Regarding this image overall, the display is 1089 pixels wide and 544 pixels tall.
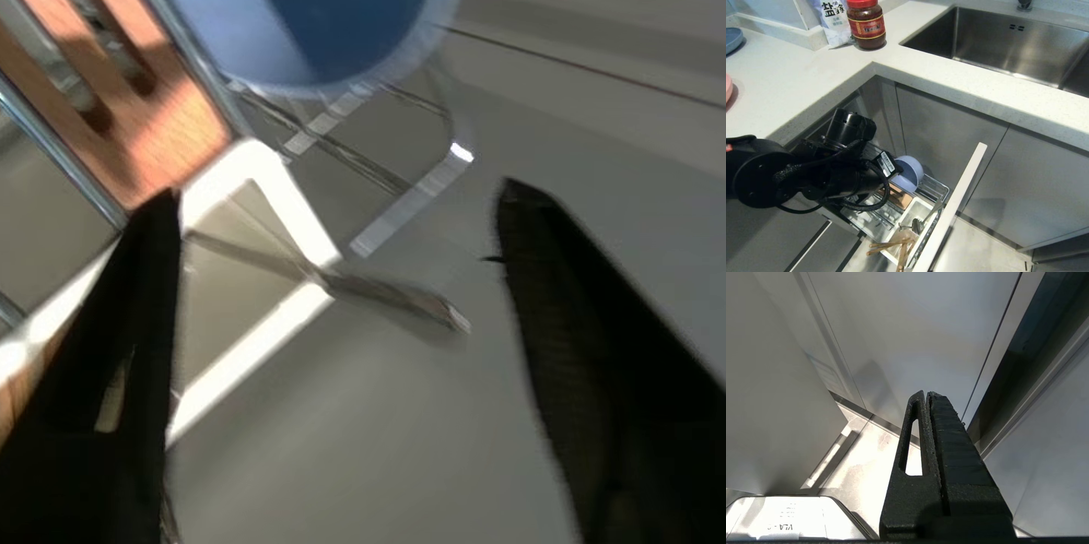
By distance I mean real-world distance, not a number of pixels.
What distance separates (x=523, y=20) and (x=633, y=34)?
0.196 ft

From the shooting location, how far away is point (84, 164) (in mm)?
196

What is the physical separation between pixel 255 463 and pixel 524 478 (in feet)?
0.33

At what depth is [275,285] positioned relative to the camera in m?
0.26

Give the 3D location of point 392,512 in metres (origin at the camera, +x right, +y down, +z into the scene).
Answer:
(0.008, 0.078, 0.236)

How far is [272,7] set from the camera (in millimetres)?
213

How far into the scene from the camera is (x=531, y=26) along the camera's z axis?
35.4cm

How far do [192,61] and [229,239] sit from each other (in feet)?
0.28

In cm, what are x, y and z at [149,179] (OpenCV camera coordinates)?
(-6.5, -2.8, 20.7)

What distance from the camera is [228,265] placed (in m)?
0.27

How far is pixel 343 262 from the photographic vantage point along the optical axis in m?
0.26

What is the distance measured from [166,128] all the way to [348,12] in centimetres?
6.3

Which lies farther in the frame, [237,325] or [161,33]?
[237,325]

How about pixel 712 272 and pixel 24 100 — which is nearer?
pixel 24 100

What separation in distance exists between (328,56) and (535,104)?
0.500 feet

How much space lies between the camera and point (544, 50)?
0.36m

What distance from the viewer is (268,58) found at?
0.21m

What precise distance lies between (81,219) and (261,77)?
75 mm

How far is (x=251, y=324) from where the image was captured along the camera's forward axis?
0.26 metres

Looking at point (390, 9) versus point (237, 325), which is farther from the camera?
point (237, 325)

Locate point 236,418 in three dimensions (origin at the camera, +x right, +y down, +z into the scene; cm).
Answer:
(-5.2, 5.9, 28.2)
